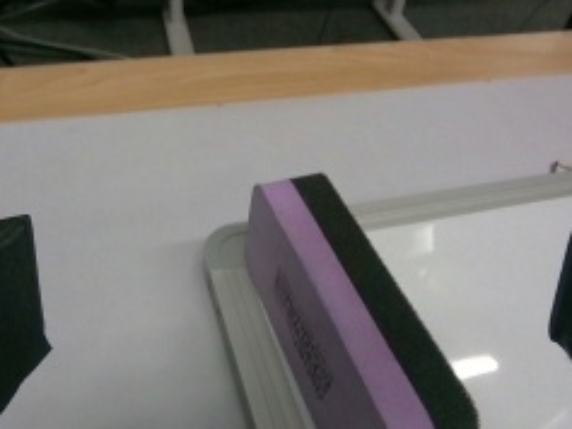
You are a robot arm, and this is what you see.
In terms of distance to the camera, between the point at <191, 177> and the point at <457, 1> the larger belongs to the point at <457, 1>.
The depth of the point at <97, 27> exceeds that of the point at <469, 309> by 139.2 cm.
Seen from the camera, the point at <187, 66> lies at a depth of 39.7 cm.
